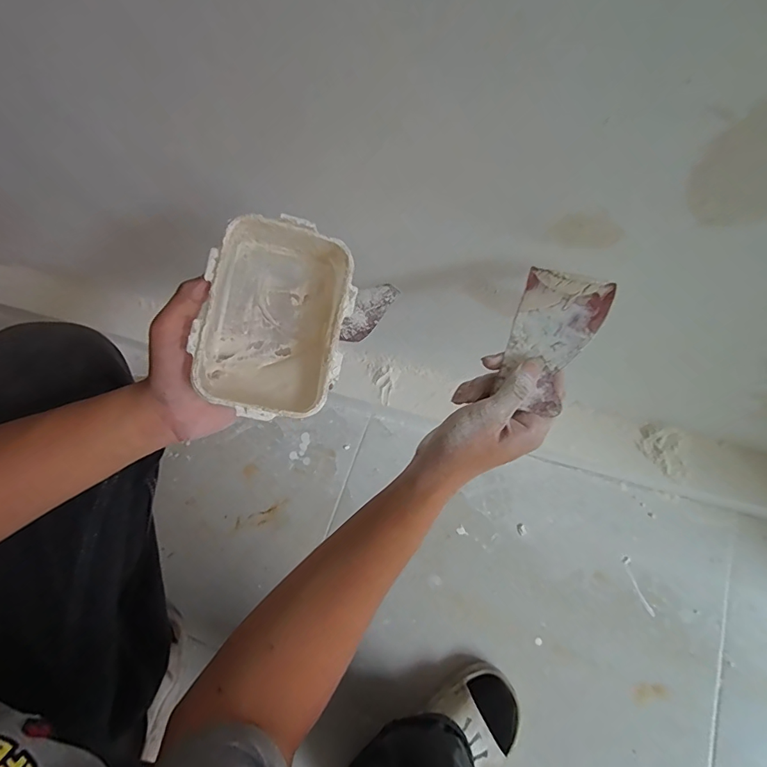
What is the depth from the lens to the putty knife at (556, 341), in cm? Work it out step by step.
Edge pixels: (575, 275), (530, 412)
Physical size parallel to the image plane ≈ 12.2 cm
Size in pixels = √((575 − 530)² + (412 − 275)²) = 144 px
Focal length ≈ 440 px
Depth = focal length × physical size ÷ size in pixels = 440 × 12.2 ÷ 144 = 37.3 cm
